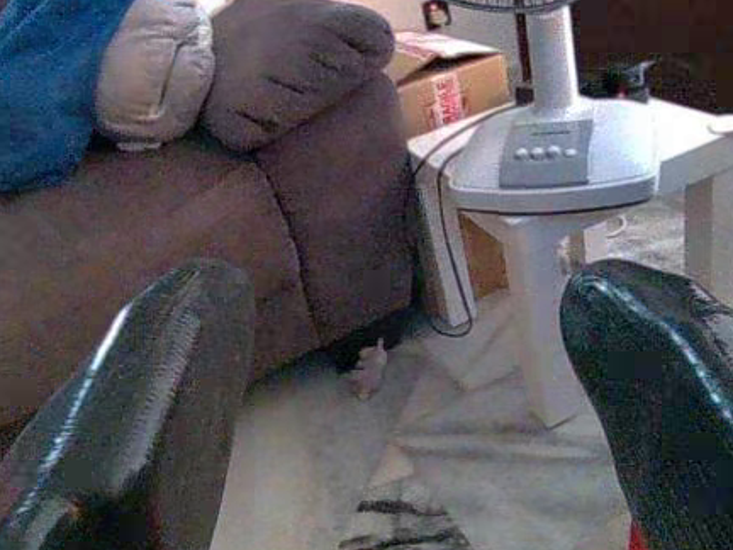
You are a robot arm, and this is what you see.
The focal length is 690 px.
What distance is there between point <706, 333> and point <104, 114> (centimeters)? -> approx. 97.4 centimetres
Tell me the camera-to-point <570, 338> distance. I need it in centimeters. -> approx. 10.6 centimetres
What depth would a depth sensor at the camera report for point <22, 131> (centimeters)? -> approx. 87.2 centimetres
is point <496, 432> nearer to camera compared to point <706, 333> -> no
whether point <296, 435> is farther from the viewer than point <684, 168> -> yes
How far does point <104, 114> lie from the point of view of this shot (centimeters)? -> approx. 93.0 centimetres
